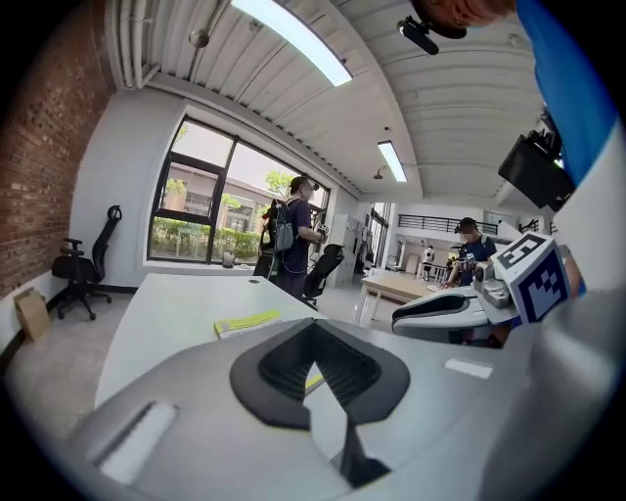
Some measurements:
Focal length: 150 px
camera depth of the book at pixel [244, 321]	36 centimetres
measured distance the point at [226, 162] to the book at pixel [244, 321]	264 centimetres
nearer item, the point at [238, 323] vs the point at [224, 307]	the point at [238, 323]
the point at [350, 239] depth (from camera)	380 centimetres
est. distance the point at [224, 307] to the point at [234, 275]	206 centimetres
